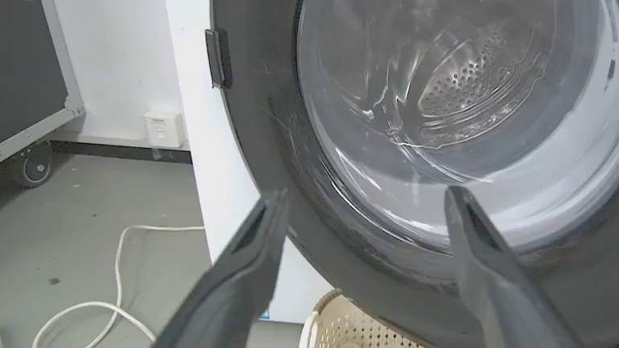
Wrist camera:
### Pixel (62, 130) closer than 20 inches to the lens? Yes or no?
No.

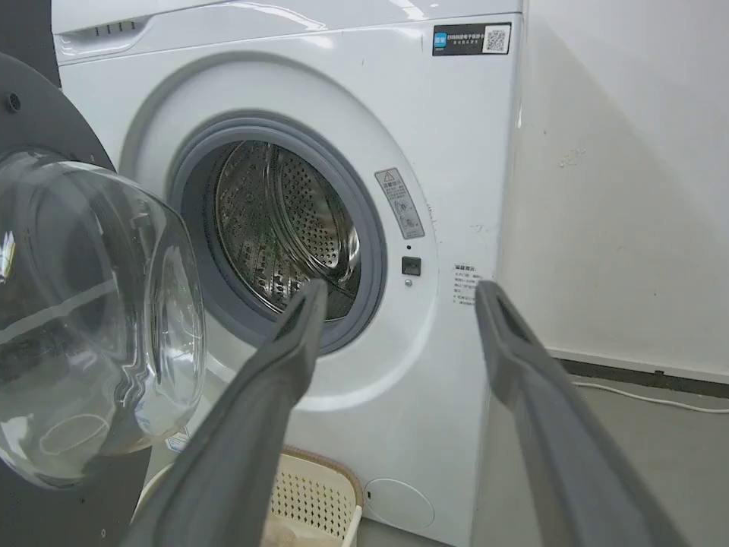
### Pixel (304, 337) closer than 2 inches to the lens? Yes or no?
No.

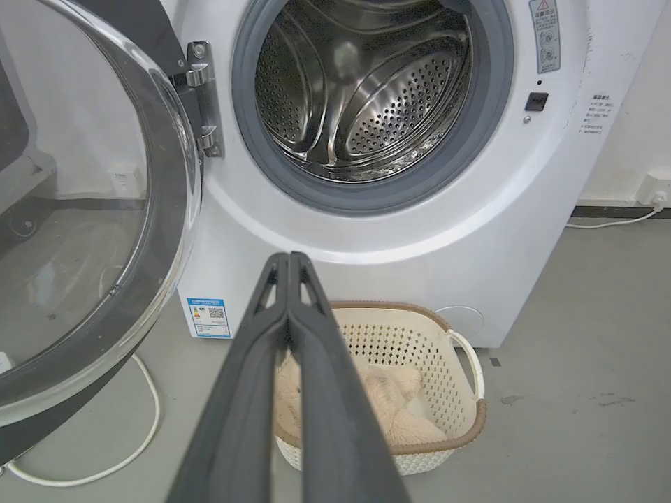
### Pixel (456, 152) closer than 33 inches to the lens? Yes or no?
Yes.

